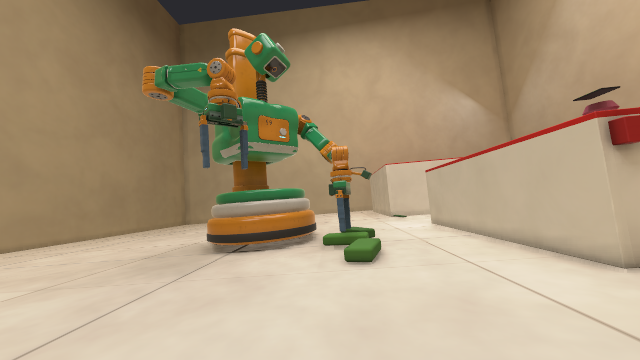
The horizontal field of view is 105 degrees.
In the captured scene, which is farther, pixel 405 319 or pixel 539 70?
pixel 539 70

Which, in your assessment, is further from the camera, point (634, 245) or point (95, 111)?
point (95, 111)

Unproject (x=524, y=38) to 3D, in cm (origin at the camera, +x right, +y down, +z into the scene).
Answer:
(208.4, -144.2, 254.6)

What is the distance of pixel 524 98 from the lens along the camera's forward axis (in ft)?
8.57

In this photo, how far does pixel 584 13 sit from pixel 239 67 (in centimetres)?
268.4

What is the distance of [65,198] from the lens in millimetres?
1717

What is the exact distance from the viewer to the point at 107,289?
0.50 metres

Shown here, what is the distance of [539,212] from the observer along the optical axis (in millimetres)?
531

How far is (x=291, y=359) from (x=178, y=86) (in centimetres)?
66.9

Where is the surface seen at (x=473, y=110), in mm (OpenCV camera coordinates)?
(1797, -814, 2924)

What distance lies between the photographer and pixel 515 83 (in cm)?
272.0

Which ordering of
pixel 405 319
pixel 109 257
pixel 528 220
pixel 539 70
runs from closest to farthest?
pixel 405 319
pixel 528 220
pixel 109 257
pixel 539 70

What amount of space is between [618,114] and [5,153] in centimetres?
249.0

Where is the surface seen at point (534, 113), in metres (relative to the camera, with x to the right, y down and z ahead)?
(2.150, -0.666, 2.503)

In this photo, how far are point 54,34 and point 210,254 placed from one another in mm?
2161

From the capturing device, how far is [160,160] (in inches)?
106.08

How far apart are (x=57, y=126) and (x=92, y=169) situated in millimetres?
362

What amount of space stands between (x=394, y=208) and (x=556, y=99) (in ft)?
6.38

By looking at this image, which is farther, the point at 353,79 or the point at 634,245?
the point at 353,79

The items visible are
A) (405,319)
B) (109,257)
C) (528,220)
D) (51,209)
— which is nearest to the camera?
(405,319)

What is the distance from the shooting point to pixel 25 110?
5.035 ft

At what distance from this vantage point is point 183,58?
10.594ft

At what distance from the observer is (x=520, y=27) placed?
2.58 meters
